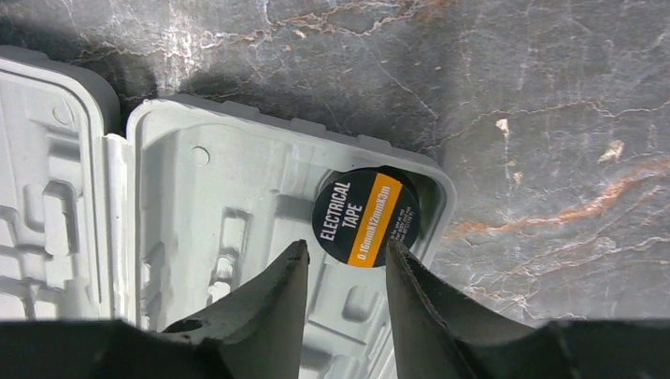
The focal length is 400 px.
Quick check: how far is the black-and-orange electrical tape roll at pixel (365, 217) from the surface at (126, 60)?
10.8 centimeters.
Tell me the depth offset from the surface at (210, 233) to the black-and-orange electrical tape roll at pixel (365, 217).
-2.9 centimeters.
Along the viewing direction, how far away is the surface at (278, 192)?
17.1 centimeters.
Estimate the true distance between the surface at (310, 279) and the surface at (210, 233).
5.1 centimeters.
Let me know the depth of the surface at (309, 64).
15.2 centimeters.
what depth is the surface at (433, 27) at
14.3 centimeters.
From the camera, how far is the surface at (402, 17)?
14.2 centimeters.
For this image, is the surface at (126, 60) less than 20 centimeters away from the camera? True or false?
True.
